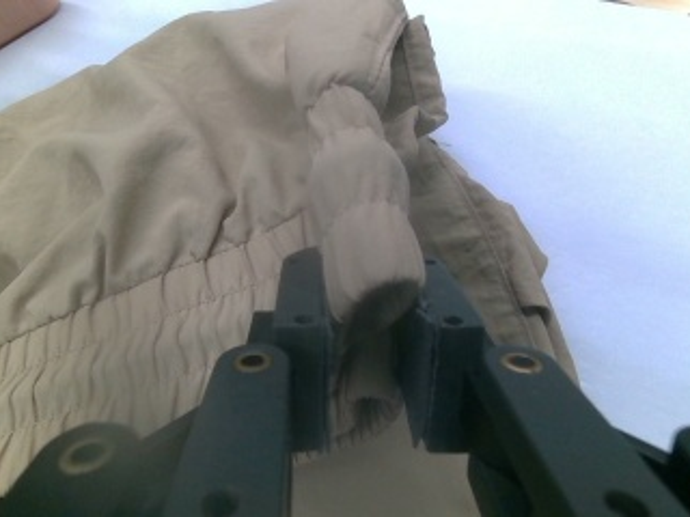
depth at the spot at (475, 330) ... 7.6 centimeters
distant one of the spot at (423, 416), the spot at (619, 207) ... the spot at (619, 207)
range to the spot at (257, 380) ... 6.6 centimeters
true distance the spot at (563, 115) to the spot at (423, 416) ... 22.7 centimeters
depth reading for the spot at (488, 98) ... 26.9 centimeters
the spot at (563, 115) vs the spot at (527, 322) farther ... the spot at (563, 115)
